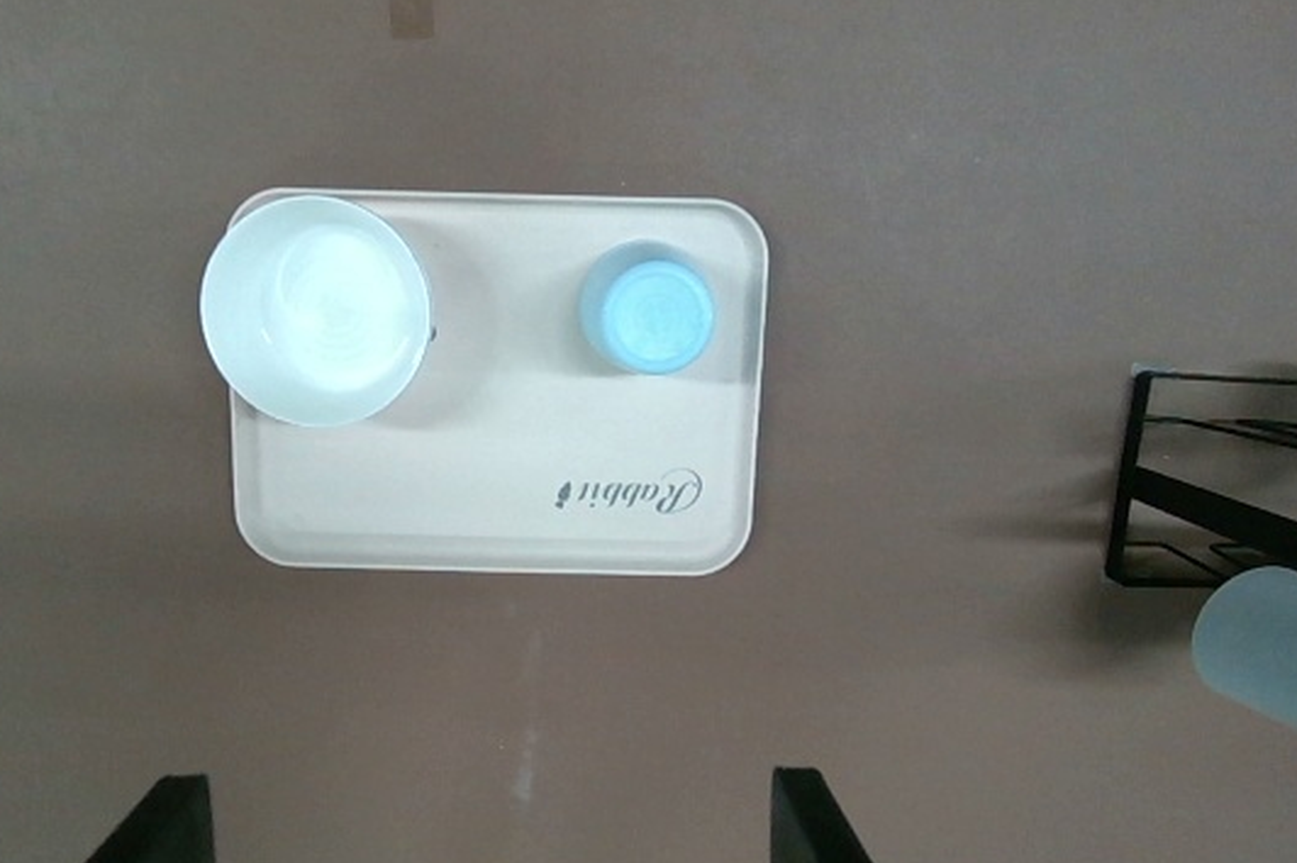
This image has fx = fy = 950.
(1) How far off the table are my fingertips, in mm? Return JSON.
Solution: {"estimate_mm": 400}
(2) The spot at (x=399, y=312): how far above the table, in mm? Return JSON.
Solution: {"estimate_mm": 21}
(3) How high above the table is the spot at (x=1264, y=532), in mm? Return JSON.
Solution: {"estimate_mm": 123}
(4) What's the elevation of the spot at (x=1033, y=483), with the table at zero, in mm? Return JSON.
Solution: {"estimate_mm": 0}
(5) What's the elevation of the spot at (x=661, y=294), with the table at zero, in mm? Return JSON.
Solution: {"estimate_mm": 90}
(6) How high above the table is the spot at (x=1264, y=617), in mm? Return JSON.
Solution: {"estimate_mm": 112}
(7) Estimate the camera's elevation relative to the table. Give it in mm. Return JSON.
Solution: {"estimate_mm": 550}
